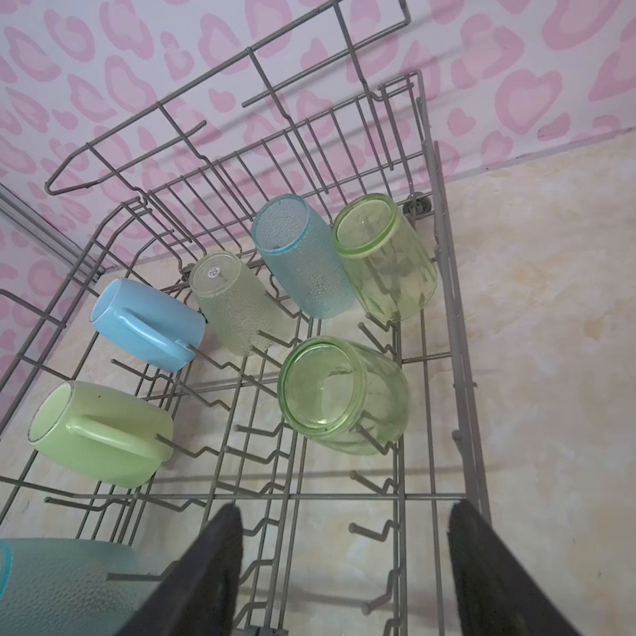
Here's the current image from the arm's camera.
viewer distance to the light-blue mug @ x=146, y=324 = 0.405 metres
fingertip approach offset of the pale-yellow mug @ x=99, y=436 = 0.182 metres
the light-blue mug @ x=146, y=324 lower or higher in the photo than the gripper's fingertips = higher
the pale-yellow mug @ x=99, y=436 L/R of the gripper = left
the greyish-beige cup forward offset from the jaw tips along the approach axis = 0.260 metres
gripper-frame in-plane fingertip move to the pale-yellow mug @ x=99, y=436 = left by 0.214 metres; down by 0.144 metres
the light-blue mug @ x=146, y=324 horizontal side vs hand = left
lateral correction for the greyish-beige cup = left by 0.107 metres
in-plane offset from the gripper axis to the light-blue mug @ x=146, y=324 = left by 0.218 metres; down by 0.098 metres
